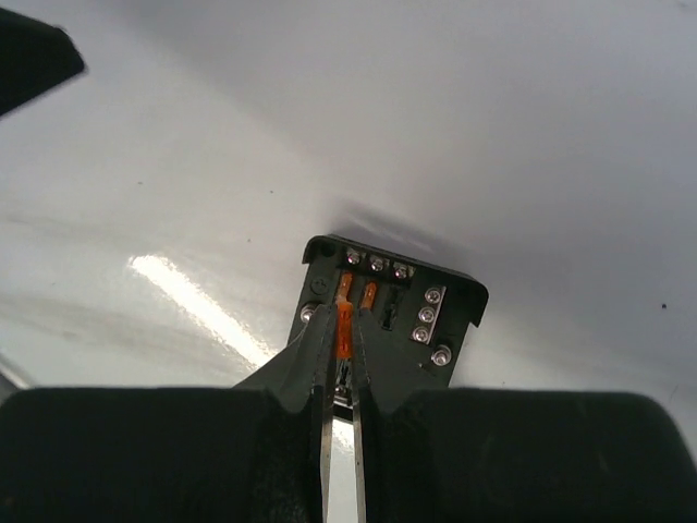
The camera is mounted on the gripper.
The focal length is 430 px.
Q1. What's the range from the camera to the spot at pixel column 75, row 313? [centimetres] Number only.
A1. 25.7

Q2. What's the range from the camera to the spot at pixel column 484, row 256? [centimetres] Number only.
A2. 22.7

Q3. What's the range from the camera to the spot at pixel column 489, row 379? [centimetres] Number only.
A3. 23.4

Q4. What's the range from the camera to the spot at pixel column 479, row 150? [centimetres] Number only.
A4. 22.1

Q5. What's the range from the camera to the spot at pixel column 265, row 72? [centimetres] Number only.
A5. 22.9

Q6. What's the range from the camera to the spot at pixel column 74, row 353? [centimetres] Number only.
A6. 26.0

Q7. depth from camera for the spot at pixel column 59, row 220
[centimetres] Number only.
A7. 25.2

